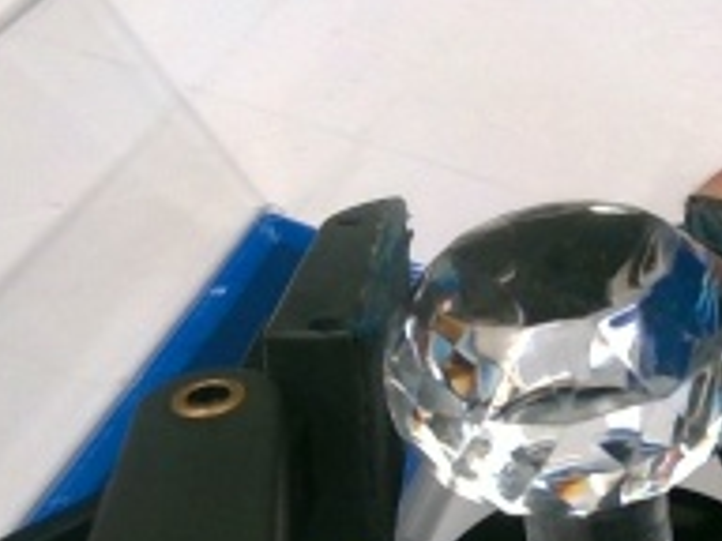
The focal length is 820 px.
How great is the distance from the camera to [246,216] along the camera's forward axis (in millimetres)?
288

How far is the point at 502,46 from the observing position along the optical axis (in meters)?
0.322

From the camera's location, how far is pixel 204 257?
28.0 centimetres

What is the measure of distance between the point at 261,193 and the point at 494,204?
8.0 centimetres

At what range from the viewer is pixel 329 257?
0.100m

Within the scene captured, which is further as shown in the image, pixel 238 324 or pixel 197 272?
pixel 197 272

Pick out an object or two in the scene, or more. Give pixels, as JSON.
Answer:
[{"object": "faceted crystal knob", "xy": [565, 343]}]

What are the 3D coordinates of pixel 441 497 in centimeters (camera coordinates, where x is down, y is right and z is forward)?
(6.1, 2.2, 21.5)

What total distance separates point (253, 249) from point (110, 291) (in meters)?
0.053

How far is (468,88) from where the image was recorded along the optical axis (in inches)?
12.24

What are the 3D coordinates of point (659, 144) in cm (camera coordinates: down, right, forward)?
(-4.5, 10.6, 27.9)

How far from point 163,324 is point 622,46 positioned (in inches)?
7.82

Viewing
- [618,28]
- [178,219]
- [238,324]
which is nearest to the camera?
[238,324]

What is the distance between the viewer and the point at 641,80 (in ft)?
0.983

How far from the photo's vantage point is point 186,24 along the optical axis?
358 millimetres

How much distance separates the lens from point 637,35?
31.5cm

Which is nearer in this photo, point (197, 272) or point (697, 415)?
point (697, 415)

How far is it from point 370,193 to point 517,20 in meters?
0.107
